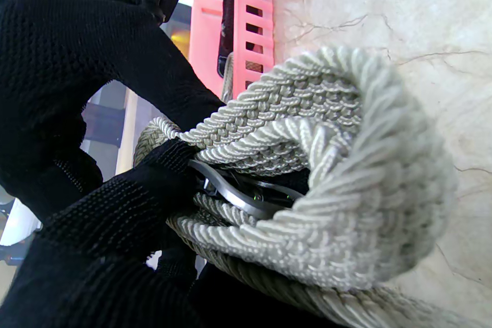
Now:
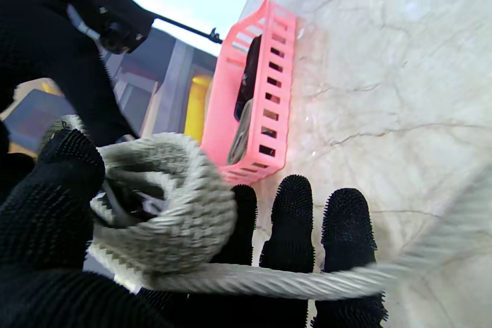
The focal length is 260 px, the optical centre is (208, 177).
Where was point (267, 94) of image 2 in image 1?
[248, 42]
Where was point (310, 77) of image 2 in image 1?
[292, 17]
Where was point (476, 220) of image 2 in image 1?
[473, 157]
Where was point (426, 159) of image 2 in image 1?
[419, 96]
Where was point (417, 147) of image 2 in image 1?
[409, 84]
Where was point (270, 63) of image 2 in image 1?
[247, 6]
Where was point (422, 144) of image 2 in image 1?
[414, 79]
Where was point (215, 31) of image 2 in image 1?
out of view
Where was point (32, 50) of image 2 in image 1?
moved
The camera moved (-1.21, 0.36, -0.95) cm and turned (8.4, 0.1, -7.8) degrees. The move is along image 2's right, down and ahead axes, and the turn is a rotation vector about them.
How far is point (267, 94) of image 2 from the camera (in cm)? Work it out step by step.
Match in image 1: (248, 42)
Lens distortion: small
With the camera's turn undone = (248, 42) rotated by (-8.4, -0.1, 7.8) degrees = (260, 93)
Shift in x = 260 - 267 = -7 px, too small to triangulate
Depth ≈ 33.1 cm
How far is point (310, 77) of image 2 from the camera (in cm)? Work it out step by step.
Match in image 1: (292, 17)
Lens distortion: small
With the camera's turn undone = (292, 17) rotated by (-8.4, -0.1, 7.8) degrees = (303, 77)
Shift in x = 303 - 310 = -7 px, too small to triangulate
Depth ≈ 31.0 cm
